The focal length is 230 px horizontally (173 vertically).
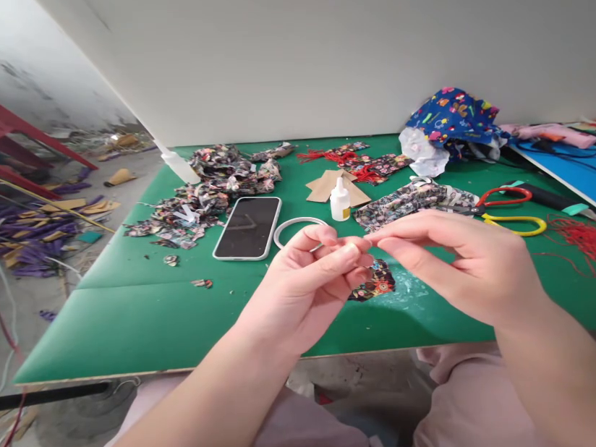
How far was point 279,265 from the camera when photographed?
16.5 cm

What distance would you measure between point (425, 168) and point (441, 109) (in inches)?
5.18

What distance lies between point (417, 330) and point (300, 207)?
29.5 cm

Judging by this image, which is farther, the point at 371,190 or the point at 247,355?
the point at 371,190

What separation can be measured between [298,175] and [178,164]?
20.3 cm

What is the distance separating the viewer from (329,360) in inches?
29.48

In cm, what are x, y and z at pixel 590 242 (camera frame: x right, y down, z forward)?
(42.4, 3.4, 24.7)

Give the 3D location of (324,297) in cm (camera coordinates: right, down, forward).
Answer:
(2.0, 7.3, 16.1)

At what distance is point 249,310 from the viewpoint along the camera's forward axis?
0.145 meters

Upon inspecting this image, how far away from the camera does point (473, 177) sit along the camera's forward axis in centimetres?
39.2

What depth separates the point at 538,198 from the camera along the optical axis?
32.1 cm

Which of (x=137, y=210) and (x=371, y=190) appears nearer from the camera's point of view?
(x=371, y=190)

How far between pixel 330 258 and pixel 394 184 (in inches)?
13.74

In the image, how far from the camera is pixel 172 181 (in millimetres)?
511

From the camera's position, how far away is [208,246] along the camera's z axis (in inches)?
14.44

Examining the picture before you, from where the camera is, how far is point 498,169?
15.54 inches

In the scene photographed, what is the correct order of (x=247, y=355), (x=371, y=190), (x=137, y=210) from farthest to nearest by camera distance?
1. (x=137, y=210)
2. (x=371, y=190)
3. (x=247, y=355)

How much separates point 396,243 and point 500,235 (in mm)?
50

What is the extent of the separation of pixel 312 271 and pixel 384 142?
51.7 cm

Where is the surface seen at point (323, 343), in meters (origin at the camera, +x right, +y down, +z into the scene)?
(0.028, 0.175, 0.236)

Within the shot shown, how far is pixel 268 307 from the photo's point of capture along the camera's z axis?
5.33 inches

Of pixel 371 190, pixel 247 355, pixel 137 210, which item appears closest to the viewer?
pixel 247 355
